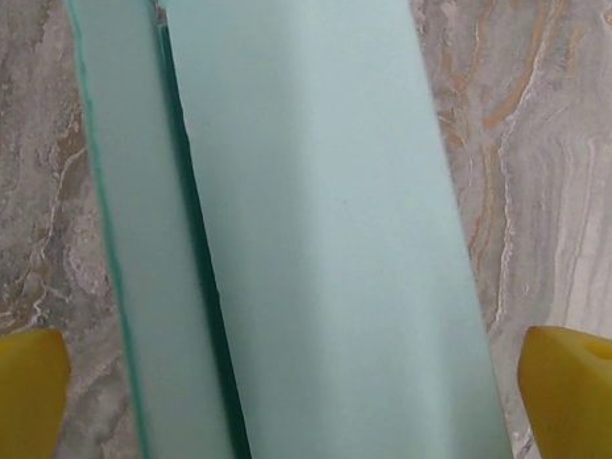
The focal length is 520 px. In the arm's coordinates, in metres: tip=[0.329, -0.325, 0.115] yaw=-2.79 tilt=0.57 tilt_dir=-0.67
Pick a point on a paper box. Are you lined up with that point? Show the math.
Paper box: pixel (305, 205)
Going straight down, the gripper lands at: (292, 360)
Gap right in the picture ≈ 0.007 m
Gap up in the picture ≈ 0.028 m
Picture right, in the arm's axes = (cos(yaw), sin(yaw)) = (cos(-2.79), sin(-2.79)) = (-0.939, -0.344)
Picture up, in the arm's axes = (-sin(yaw), cos(yaw)) = (0.344, -0.939)
Move = gap right × picture right + gap up × picture up = 0.007 × (-0.939, -0.344) + 0.028 × (0.344, -0.939) = (0.003, -0.029) m
Goal = tip + move = (0.329, -0.325) + (0.003, -0.029) = (0.332, -0.354) m
Length of the move = √(0.003² + (-0.029)²) = 0.029 m
Lined up (within 0.02 m)? 0.029 ≥ 0.02, so no
